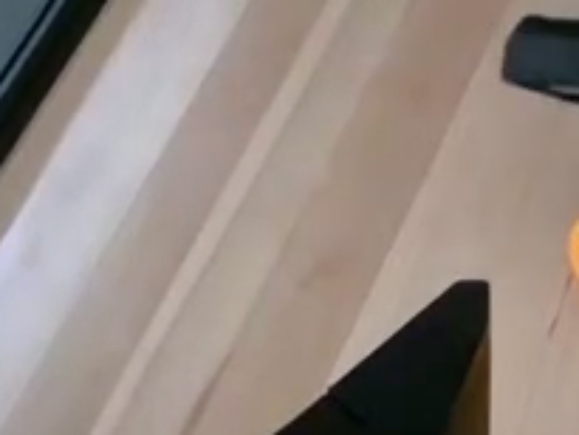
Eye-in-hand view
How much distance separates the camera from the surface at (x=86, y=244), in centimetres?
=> The camera is 44.9 centimetres from the surface at (x=86, y=244).
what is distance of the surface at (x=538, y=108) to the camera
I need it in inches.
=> Estimated at 13.6 inches.
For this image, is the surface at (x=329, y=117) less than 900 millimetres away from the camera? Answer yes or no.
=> Yes.
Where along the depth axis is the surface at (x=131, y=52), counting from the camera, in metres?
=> I'd estimate 0.495 metres.
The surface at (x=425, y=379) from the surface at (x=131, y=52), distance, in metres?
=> Best guess: 0.436 metres.
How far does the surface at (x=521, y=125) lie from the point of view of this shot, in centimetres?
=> Depth: 34.6 centimetres.
